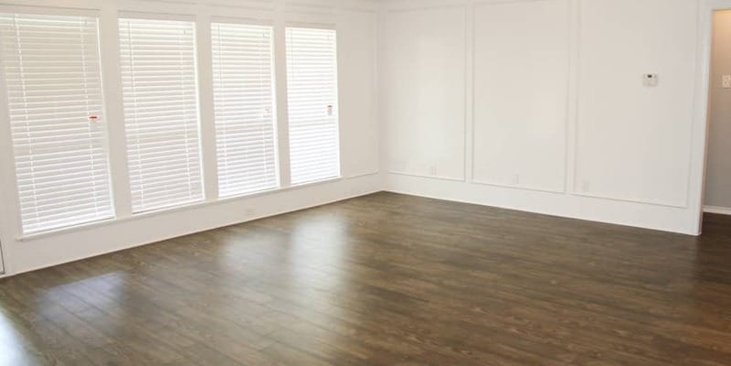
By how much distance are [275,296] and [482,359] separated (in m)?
1.70

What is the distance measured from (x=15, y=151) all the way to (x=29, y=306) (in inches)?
55.0

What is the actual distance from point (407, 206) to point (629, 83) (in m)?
2.84

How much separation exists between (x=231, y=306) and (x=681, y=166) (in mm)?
4497

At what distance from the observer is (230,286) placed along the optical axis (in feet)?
15.3

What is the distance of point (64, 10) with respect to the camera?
16.7 feet

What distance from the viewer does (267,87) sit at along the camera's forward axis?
6.82 meters

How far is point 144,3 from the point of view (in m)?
5.61

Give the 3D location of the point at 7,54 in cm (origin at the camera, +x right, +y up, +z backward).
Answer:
(-288, 103, -484)

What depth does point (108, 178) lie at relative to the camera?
5559 mm

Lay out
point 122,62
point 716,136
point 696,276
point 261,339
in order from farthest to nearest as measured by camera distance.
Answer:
1. point 716,136
2. point 122,62
3. point 696,276
4. point 261,339

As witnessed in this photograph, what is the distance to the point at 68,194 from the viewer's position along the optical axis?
5293 millimetres

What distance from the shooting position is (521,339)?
3635 mm

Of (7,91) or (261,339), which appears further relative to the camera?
(7,91)

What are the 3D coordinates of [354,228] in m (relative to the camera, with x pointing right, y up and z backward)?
(-0.12, -0.48, -6.38)

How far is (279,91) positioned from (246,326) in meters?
3.59

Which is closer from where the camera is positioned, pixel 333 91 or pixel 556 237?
pixel 556 237

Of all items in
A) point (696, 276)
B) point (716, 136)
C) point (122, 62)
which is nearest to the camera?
point (696, 276)

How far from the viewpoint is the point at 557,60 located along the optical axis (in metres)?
6.57

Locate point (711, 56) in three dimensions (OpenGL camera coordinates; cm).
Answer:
(323, 118, -562)

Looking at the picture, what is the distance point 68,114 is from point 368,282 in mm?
2992

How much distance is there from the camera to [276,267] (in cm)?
511

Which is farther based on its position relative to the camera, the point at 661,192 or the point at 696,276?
the point at 661,192
